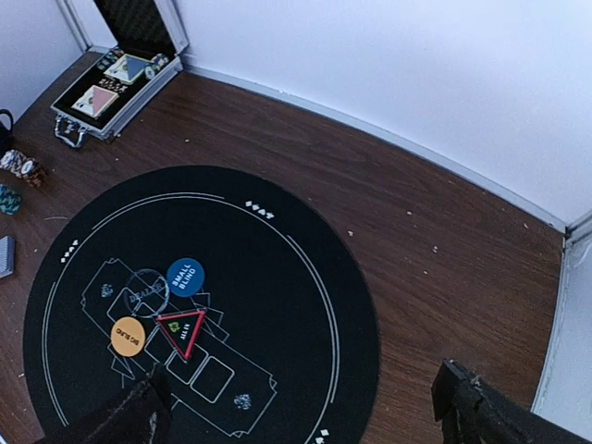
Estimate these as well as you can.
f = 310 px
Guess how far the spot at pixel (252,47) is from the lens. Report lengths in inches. Roughly 17.2in.
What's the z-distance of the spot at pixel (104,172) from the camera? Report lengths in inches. Roughly 16.8in.
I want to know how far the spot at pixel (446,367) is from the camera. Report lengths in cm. Roughly 8.7cm.
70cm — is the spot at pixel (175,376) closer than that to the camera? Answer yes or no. Yes.
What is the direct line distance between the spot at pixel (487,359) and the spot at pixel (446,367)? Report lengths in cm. Roughly 31.4cm.
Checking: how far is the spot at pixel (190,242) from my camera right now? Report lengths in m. Roughly 0.376m.
